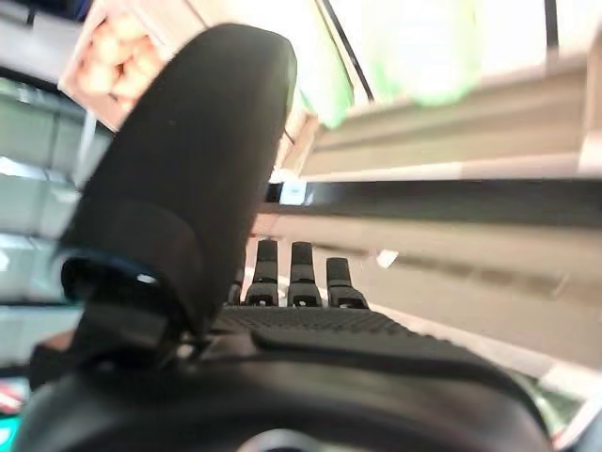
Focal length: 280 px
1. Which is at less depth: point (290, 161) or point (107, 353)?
point (107, 353)
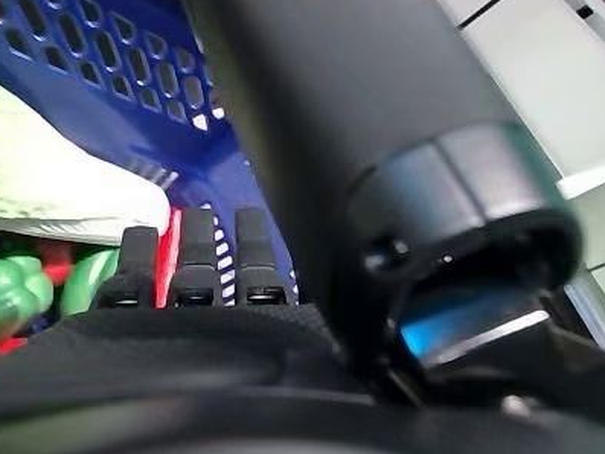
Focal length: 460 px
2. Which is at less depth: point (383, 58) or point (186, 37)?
point (383, 58)
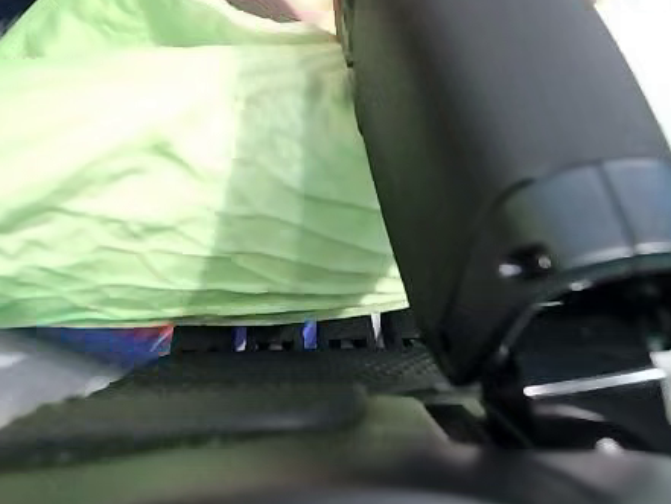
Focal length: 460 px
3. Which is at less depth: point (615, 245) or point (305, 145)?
point (615, 245)
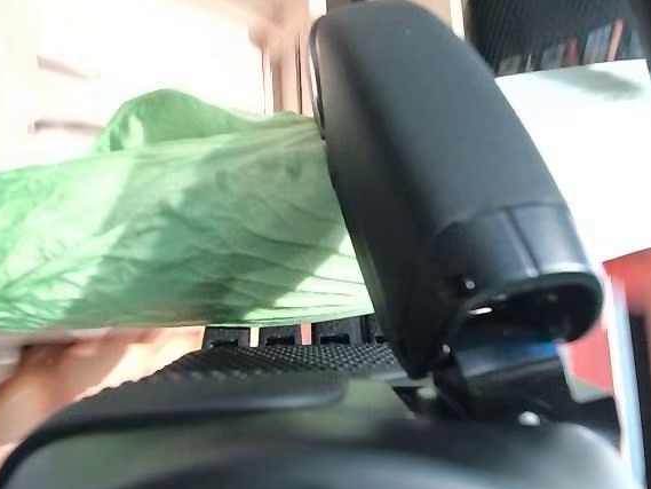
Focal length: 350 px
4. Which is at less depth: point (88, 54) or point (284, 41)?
point (88, 54)
